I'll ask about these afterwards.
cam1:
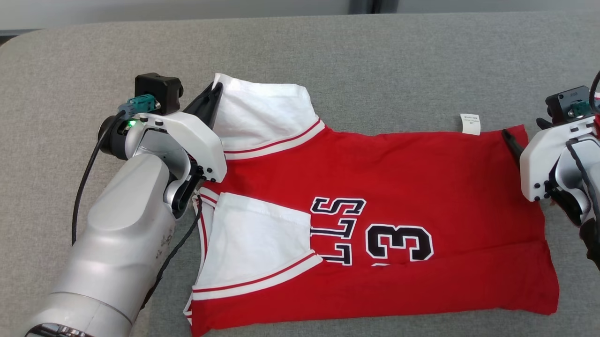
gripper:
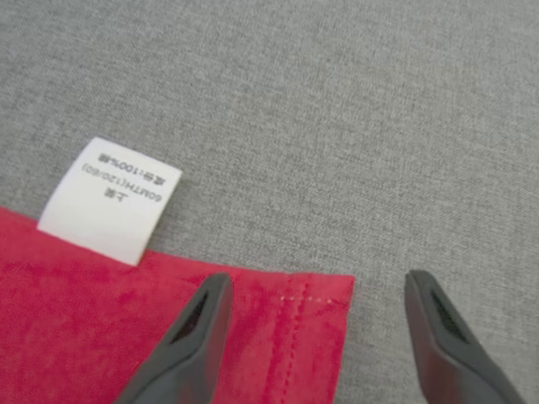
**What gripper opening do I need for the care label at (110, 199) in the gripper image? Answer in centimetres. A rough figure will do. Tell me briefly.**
Best guess: 3cm.

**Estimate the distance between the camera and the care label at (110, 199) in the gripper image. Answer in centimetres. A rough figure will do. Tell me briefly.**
Roughly 11cm from the viewpoint.

